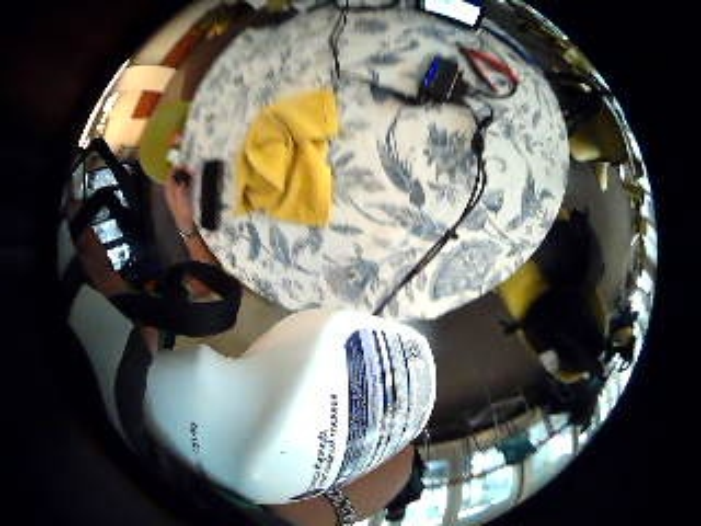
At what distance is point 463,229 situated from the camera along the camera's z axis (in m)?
0.195

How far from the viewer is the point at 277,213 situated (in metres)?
0.234

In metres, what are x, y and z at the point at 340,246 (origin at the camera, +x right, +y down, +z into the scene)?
(-0.022, -0.010, 0.236)

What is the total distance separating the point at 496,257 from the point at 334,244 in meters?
0.239

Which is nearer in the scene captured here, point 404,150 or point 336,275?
point 404,150

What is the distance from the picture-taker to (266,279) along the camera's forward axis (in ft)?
0.923

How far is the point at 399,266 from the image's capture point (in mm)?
229

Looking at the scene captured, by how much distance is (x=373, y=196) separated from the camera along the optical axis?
0.207m

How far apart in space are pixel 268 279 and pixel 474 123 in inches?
16.00

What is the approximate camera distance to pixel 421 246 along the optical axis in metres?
0.215

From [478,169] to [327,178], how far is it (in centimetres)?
19.7

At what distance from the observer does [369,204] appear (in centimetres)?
21.2

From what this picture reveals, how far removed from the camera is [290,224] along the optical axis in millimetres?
240

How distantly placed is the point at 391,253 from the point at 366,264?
0.038 m

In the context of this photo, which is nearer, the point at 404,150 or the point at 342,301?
the point at 404,150

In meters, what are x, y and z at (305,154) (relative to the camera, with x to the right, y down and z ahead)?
(-0.067, -0.132, 0.195)

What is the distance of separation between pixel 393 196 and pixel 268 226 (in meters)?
0.198

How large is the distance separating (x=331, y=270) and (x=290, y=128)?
218mm

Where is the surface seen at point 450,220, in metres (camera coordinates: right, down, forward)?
(0.124, -0.044, 0.197)

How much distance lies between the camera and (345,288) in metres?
0.256

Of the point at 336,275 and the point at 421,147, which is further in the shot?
the point at 336,275
